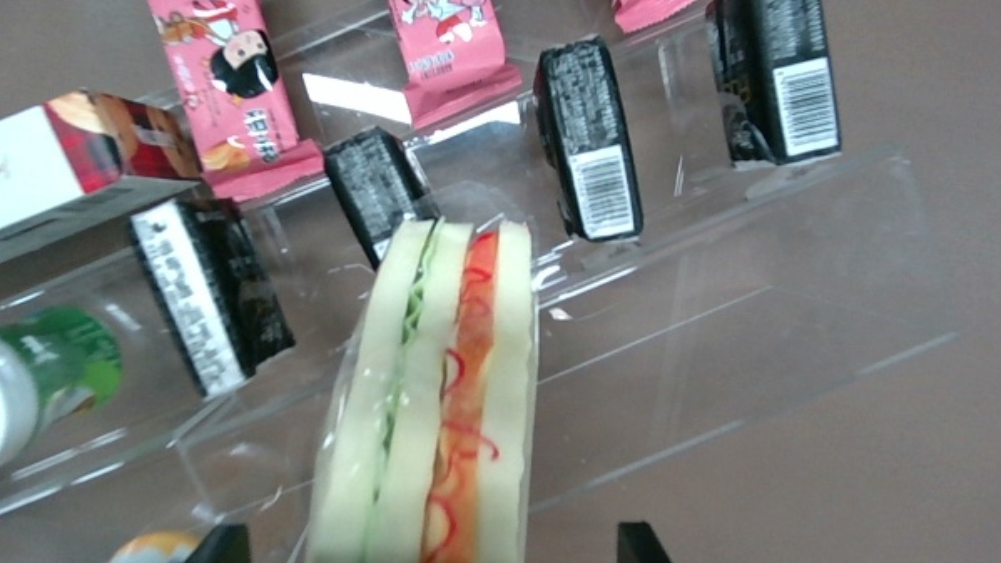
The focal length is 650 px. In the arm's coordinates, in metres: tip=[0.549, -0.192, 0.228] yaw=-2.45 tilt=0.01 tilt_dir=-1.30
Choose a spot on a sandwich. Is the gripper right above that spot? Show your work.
Sandwich: pixel (433, 476)
Spot straight below the gripper: (440, 524)
Gap right in the picture ≈ -0.002 m
Gap up in the picture ≈ 0.008 m
Picture right, in the arm's axes = (cos(yaw), sin(yaw)) = (cos(-2.45), sin(-2.45)) = (-0.770, -0.638)
Picture up, in the arm's axes = (-sin(yaw), cos(yaw)) = (0.638, -0.770)
Move = gap right × picture right + gap up × picture up = -0.002 × (-0.770, -0.638) + 0.008 × (0.638, -0.770) = (0.007, -0.005) m
New position = tip + move = (0.549, -0.192) + (0.007, -0.005) = (0.556, -0.197) m
Distance to move = √(0.007² + (-0.005)²) = 0.009 m
Lined up (within 0.02 m)? 0.009 < 0.02, so yes
